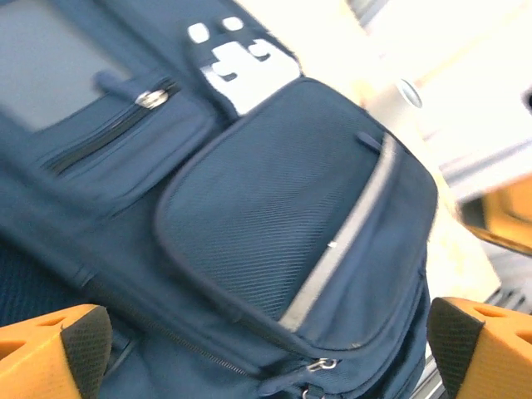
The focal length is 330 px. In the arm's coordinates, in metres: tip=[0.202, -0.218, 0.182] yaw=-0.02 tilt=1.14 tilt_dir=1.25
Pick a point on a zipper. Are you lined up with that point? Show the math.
Zipper: pixel (146, 101)
Spot straight below the gripper: (142, 362)
Error right in the image ≈ -0.042 m
Error up in the image ≈ 0.146 m
Image right, in the arm's axes = (cos(yaw), sin(yaw)) = (cos(-0.02), sin(-0.02)) = (1.000, -0.020)
Image up, in the arm's axes = (-sin(yaw), cos(yaw)) = (0.020, 1.000)
Move = error right × image right + error up × image up = -0.042 × (1.000, -0.020) + 0.146 × (0.020, 1.000) = (-0.039, 0.147) m
Target = tip + move = (0.202, -0.218) + (-0.039, 0.147) = (0.163, -0.071) m
Length of the move = √((-0.039)² + 0.147²) = 0.152 m
Lined up (within 0.02 m)? 0.152 ≥ 0.02, so no
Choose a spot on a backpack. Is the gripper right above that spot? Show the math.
Backpack: pixel (213, 197)
Spot straight below the gripper: (142, 362)
Error right in the image ≈ 0.006 m
Error up in the image ≈ 0.080 m
Image right, in the arm's axes = (cos(yaw), sin(yaw)) = (cos(-0.02), sin(-0.02)) = (1.000, -0.020)
Image up, in the arm's axes = (-sin(yaw), cos(yaw)) = (0.020, 1.000)
Move = error right × image right + error up × image up = 0.006 × (1.000, -0.020) + 0.080 × (0.020, 1.000) = (0.008, 0.080) m
Target = tip + move = (0.202, -0.218) + (0.008, 0.080) = (0.210, -0.138) m
Length of the move = √(0.008² + 0.080²) = 0.080 m
Lined up (within 0.02 m)? 0.080 ≥ 0.02, so no
